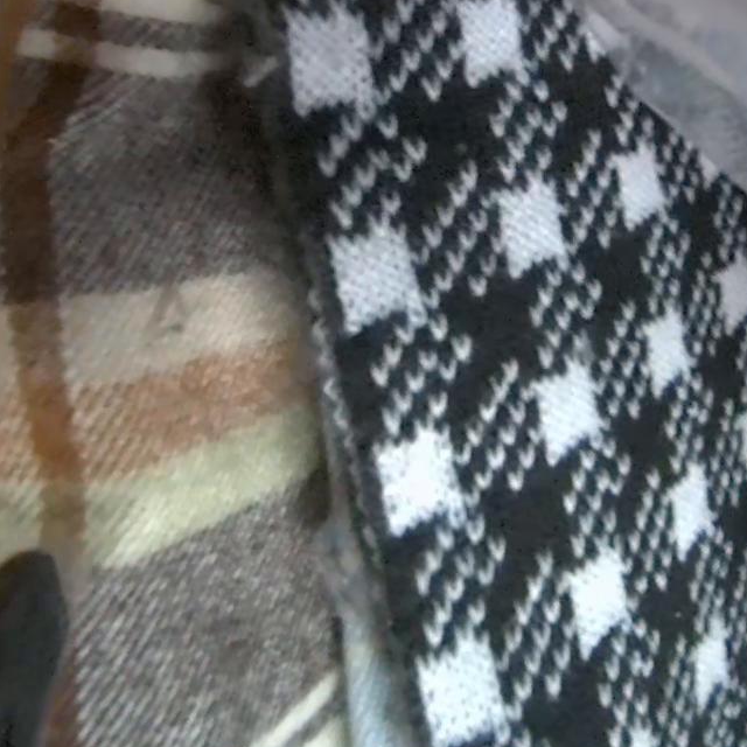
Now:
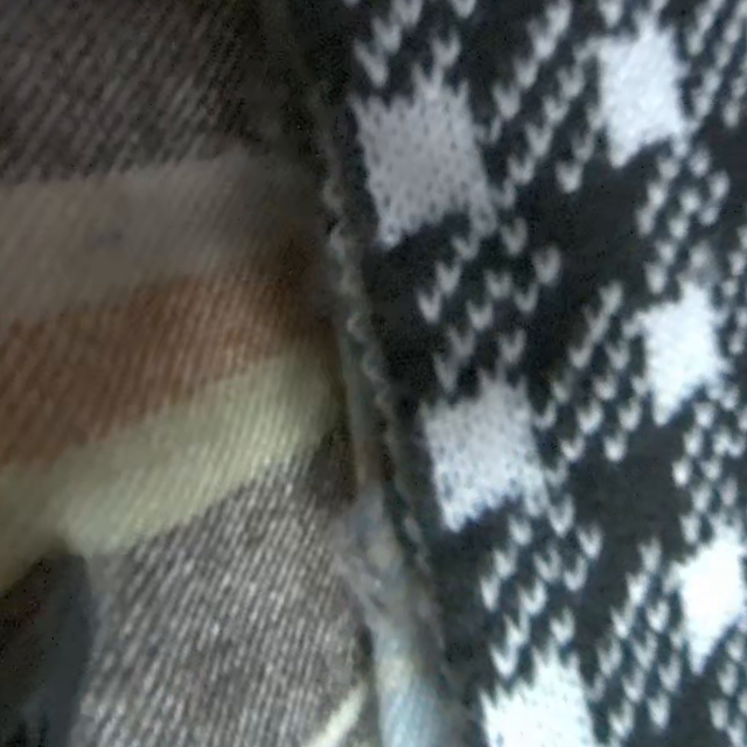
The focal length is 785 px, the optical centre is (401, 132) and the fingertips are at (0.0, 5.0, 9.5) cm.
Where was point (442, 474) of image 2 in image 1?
[389, 495]
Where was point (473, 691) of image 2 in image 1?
[411, 656]
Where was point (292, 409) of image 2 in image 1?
[286, 452]
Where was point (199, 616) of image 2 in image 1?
[219, 596]
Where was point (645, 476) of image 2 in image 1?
[540, 503]
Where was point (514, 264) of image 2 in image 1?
[439, 346]
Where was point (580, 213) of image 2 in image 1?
[486, 311]
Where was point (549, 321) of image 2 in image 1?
[464, 387]
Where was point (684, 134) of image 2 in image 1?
[566, 254]
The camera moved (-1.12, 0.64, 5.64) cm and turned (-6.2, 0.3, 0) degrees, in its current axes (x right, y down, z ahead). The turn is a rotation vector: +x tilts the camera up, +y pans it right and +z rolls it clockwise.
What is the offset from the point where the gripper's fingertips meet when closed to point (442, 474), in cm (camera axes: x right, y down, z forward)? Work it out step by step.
In image 1: (389, 495)
Lens distortion: small, but non-square pixels can throw off triangulation
Estimated depth ≈ 10.8 cm
Right of the camera ≈ 0.6 cm
Down from the camera ≈ 4.4 cm
Offset = (right, down, depth) - fingertips = (0.6, 4.4, 10.8) - (0.0, 5.0, 9.5) = (0.6, -0.6, 1.3) cm
Between the fingers? maybe
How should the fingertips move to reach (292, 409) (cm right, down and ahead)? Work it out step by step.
In image 1: (286, 452)
Lens distortion: small, but non-square pixels can throw off triangulation
Estimated depth ≈ 11.9 cm
Right of the camera ≈ -1.7 cm
Down from the camera ≈ 3.9 cm
Offset = (right, down, depth) - fingertips = (-1.7, 3.9, 11.9) - (0.0, 5.0, 9.5) = (-1.7, -1.1, 2.4) cm
Between the fingers? no
